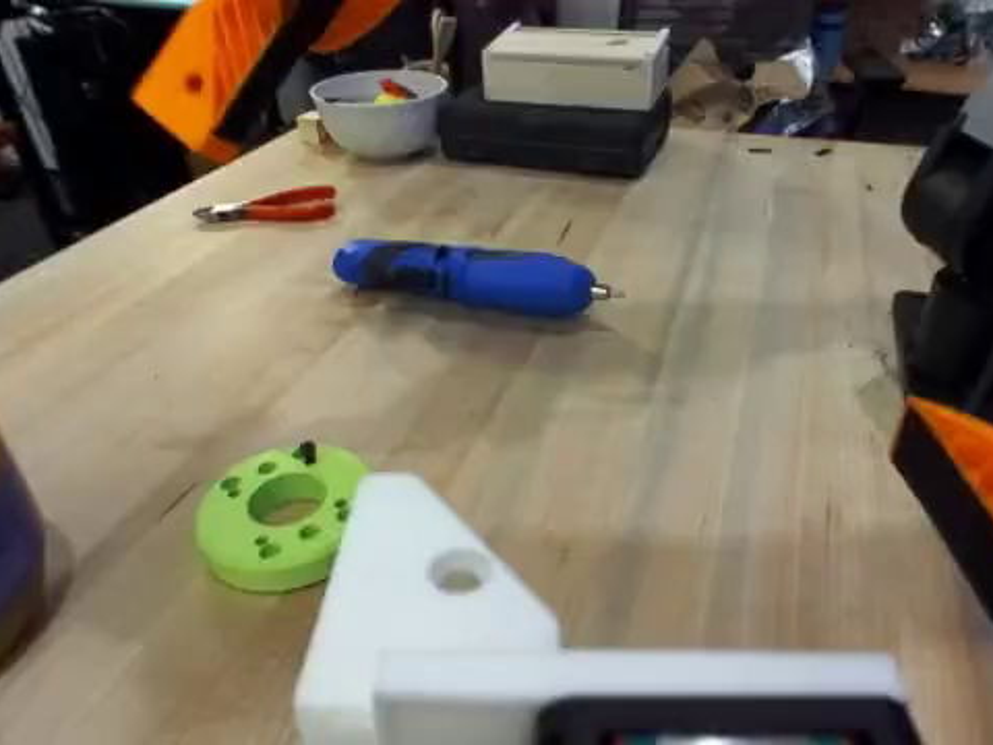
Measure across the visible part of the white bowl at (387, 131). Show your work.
Real span: about 12.4 cm
Edge pixels: (319, 114), (435, 114)
Apparent span = 435 - 319 = 116 px
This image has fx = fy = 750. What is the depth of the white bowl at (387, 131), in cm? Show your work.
Depth = focal length * real span / apparent span = 750 * 12.4 / 116 = 80.2 cm
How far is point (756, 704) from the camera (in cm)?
10.2
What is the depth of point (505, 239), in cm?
67.6
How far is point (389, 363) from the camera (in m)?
0.514
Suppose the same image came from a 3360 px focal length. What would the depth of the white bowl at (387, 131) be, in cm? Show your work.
Depth = focal length * real span / apparent span = 3360 * 12.4 / 116 = 359.2 cm
